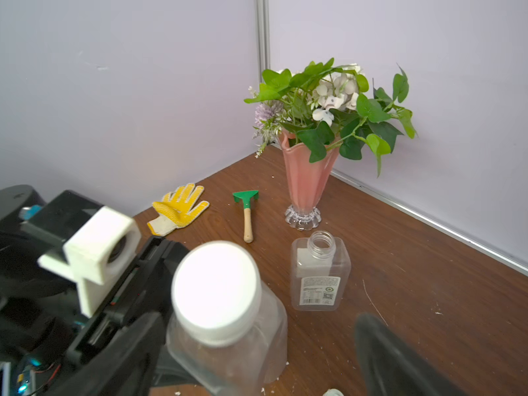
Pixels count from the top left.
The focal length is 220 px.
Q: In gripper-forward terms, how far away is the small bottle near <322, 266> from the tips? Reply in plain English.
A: For the fingertips to be even with the small bottle near <322, 266>, the arm must advance 19.7 centimeters.
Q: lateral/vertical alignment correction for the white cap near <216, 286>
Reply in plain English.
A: For a straight-on approach to the white cap near <216, 286>, shift the end effector 1.4 centimeters left and 1.6 centimeters up.
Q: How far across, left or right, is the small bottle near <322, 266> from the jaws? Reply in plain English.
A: The off-center distance of the small bottle near <322, 266> from the gripper centerline is 10.9 centimeters right.
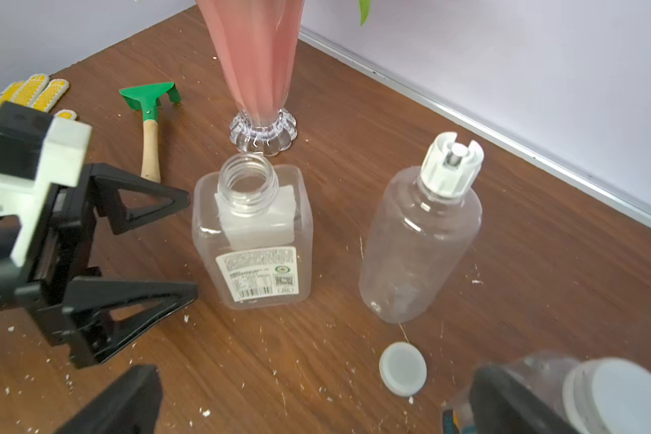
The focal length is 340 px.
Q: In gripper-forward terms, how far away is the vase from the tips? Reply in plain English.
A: For the fingertips to be even with the vase, the arm must advance 27.4 centimeters.
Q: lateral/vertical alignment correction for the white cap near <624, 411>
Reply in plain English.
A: For a straight-on approach to the white cap near <624, 411>, shift the end effector 14.7 centimeters right and 6.6 centimeters down.
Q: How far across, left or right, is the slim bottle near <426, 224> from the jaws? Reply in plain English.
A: The off-center distance of the slim bottle near <426, 224> from the gripper centerline is 8.6 centimeters right.
